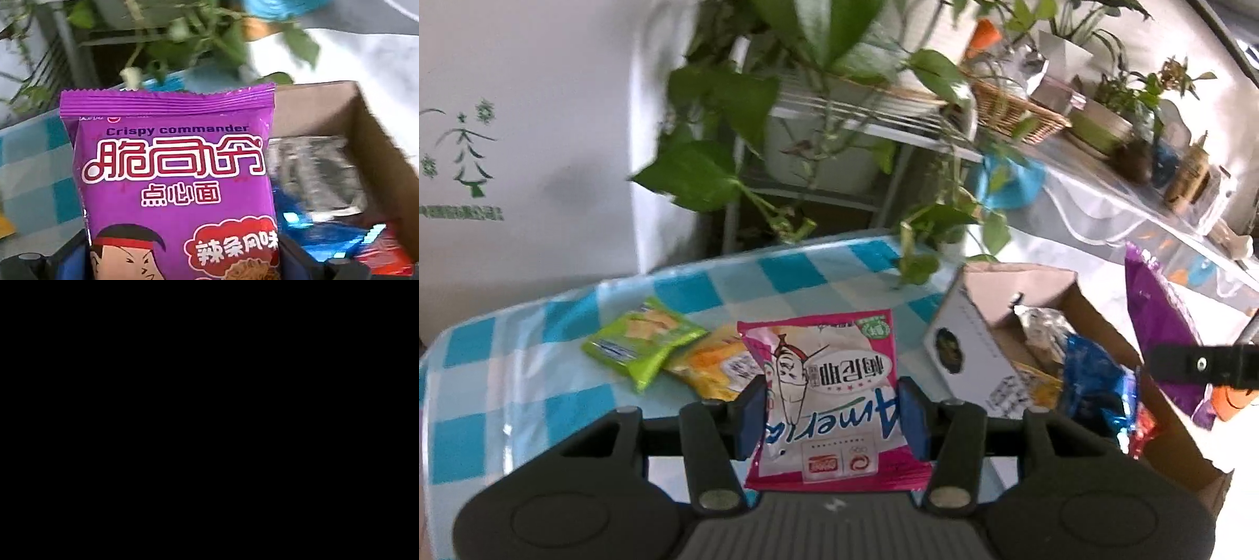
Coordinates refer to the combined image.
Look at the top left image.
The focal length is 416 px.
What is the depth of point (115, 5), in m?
0.638
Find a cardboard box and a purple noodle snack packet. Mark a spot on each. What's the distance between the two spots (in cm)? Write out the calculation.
Cardboard box: pixel (388, 150), depth ≈ 28.5 cm
Purple noodle snack packet: pixel (177, 204), depth ≈ 12.3 cm
Offset across the image ≈ 15.6 cm
Depth offset = 28.5 - 12.3 = 16.2 cm
Straight-line distance = sqrt(offset across the image^2 + depth offset^2) = sqrt(15.6^2 + 16.2^2) = 22.5 cm
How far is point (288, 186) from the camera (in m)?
0.294
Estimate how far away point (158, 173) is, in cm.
12.8
